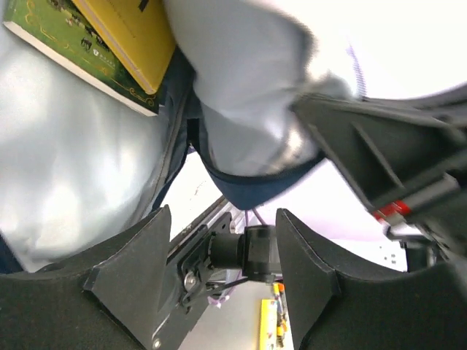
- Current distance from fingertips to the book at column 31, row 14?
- about 0.149 m
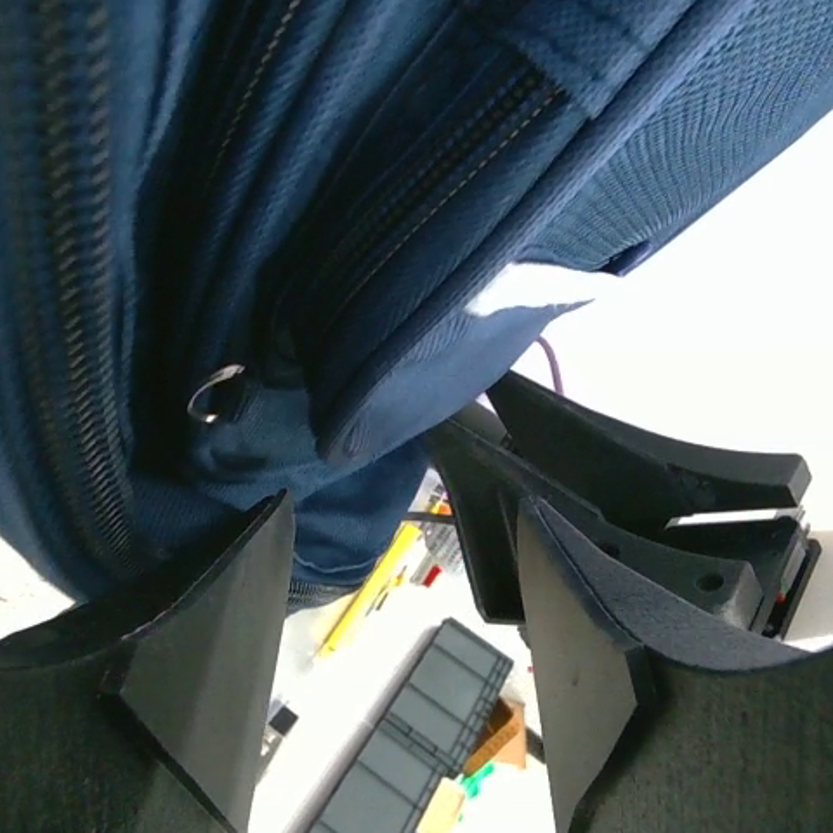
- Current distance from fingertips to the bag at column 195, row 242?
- about 0.074 m
